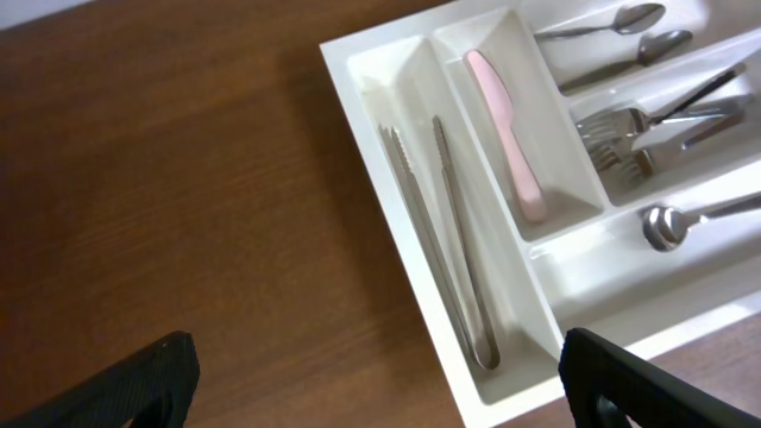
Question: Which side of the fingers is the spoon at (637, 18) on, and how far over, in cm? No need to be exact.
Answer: 26 right

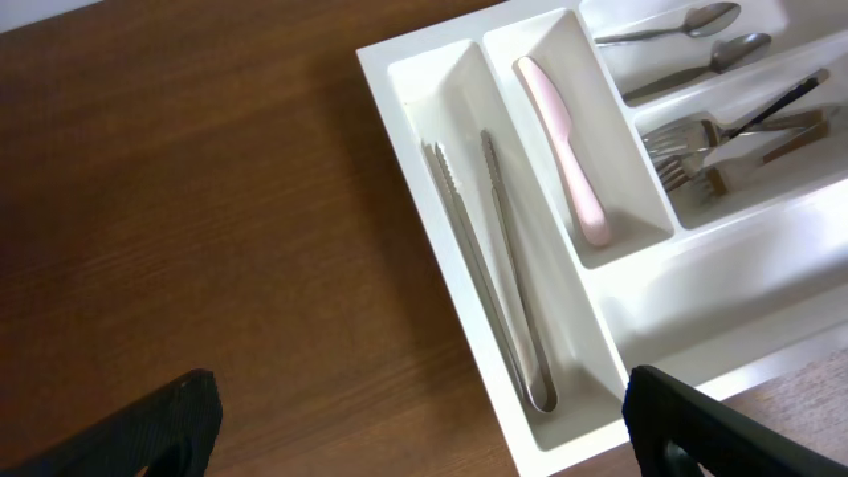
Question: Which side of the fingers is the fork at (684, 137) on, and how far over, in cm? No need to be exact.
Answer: 22 right

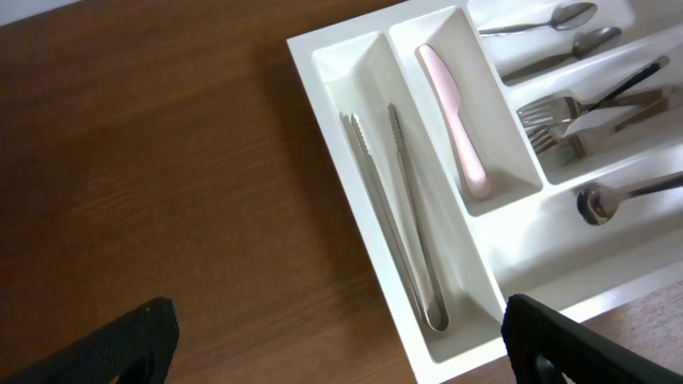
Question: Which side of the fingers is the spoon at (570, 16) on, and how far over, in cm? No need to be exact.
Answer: 25 right

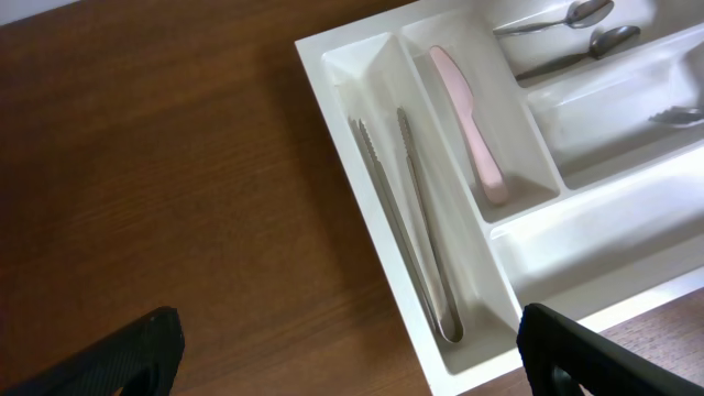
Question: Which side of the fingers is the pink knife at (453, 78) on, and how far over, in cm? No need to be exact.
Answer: 10 right

